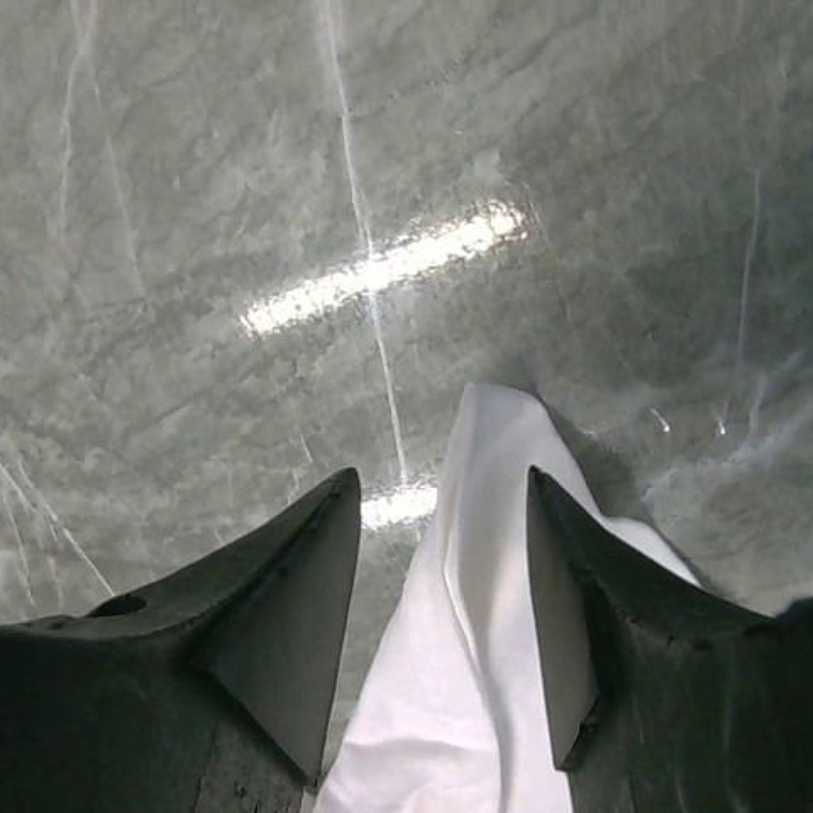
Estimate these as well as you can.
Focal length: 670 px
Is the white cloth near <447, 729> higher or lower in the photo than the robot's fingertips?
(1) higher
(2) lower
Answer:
2
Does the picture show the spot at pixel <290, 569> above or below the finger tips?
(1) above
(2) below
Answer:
2
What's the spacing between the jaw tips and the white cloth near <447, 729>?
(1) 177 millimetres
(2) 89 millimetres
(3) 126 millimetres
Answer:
3
